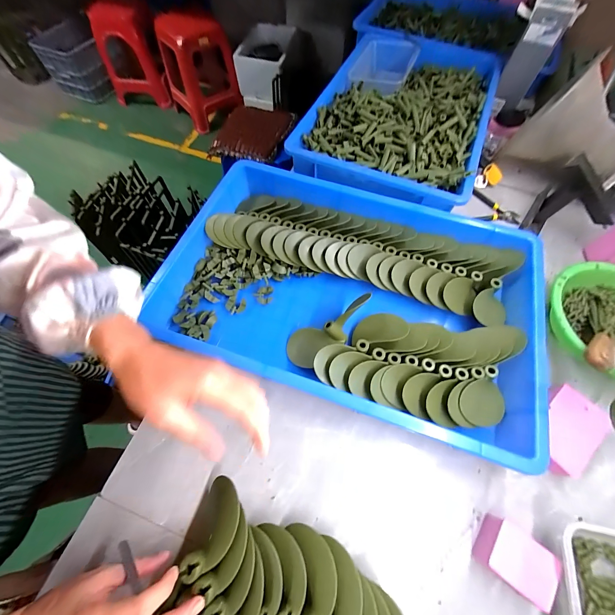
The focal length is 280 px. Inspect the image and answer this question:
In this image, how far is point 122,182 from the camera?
1.234 metres

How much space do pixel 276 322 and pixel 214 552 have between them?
0.987ft

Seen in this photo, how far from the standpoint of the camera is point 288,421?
1.327 feet

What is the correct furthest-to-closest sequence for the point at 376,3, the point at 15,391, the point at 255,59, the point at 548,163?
the point at 255,59 → the point at 376,3 → the point at 548,163 → the point at 15,391

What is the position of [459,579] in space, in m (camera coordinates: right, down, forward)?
(0.183, 0.326, 0.338)

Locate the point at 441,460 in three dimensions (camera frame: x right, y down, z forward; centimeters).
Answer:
(18.7, 21.4, 39.3)

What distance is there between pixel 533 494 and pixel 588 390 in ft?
0.629

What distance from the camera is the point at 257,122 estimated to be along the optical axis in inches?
43.87

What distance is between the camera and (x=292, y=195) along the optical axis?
55.6 cm

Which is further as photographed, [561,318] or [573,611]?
[561,318]

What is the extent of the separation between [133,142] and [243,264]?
206.0 cm

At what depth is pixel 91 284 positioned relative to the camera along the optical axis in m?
0.262

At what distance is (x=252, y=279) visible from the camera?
49.9 centimetres

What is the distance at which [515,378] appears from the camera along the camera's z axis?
38.8 cm

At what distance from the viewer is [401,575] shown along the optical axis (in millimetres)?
338

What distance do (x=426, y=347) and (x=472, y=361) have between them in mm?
67

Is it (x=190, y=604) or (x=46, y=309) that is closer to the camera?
(x=46, y=309)

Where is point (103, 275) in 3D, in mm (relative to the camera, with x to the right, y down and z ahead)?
(-196, -30, 270)

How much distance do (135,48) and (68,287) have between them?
96.70 inches

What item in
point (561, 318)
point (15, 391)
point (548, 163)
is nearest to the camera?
point (561, 318)

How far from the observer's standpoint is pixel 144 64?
1.876m

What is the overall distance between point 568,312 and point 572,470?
9.94 inches

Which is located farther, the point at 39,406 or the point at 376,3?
the point at 376,3
